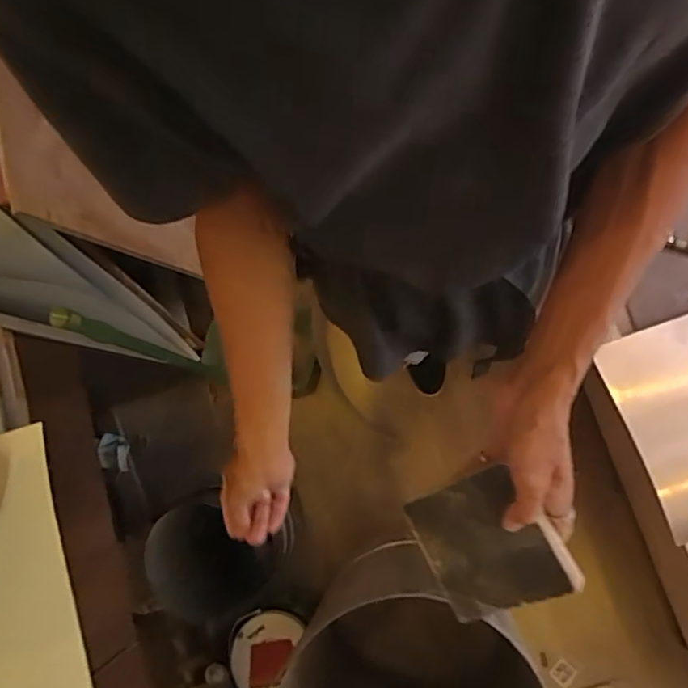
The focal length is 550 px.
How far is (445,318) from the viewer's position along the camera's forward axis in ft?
1.65

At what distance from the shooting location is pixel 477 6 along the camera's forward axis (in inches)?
7.70

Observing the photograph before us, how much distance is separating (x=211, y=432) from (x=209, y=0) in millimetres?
1262

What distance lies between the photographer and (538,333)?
41.7cm

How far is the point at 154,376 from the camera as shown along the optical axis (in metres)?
1.46

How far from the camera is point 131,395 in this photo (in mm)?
1408

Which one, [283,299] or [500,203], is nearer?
[500,203]

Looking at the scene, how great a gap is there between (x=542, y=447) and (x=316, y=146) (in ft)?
0.89

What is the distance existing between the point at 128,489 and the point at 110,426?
16.0 centimetres

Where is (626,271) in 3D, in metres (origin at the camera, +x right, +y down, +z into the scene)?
(0.197, -0.051, 0.380)

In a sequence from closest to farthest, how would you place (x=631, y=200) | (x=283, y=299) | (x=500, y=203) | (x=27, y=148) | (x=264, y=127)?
1. (x=264, y=127)
2. (x=500, y=203)
3. (x=631, y=200)
4. (x=283, y=299)
5. (x=27, y=148)

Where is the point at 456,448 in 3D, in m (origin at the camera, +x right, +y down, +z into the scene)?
(0.255, 0.235, 1.248)

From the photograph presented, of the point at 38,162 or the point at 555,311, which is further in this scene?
the point at 38,162

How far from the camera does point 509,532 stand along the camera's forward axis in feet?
1.46

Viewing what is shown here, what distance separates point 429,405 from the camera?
129.5 centimetres

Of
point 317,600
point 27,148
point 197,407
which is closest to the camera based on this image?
point 27,148

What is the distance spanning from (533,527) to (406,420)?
85.1 centimetres

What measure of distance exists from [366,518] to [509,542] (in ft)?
2.56

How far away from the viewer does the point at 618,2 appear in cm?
20.7

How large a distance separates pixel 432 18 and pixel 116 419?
1.34 m

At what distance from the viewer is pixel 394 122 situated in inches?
9.62

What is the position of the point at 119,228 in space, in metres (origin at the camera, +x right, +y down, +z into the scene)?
(-0.389, -0.201, 0.949)

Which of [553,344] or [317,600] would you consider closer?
[553,344]
